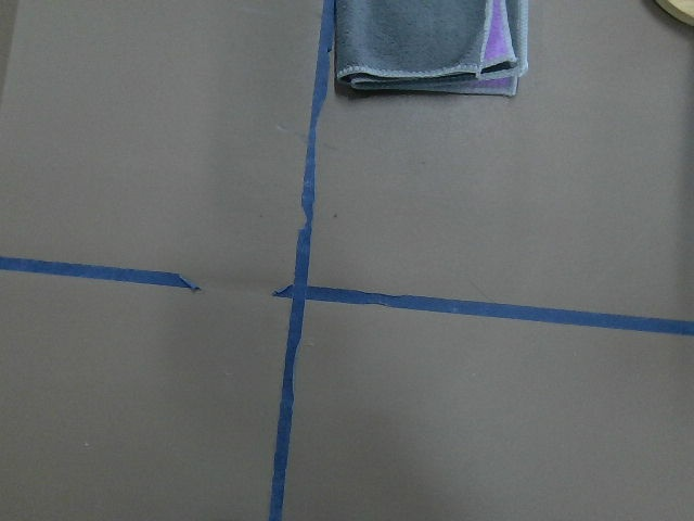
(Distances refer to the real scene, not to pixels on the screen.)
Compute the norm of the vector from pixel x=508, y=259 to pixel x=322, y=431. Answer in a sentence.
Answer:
It comes to 18.0 cm.
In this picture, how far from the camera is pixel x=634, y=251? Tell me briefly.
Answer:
35.3 cm.
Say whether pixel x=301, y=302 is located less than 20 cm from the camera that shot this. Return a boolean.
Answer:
false
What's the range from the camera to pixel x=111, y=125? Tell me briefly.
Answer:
Maybe 37.6 cm.
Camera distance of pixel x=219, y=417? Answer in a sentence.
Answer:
The depth is 36.3 cm.
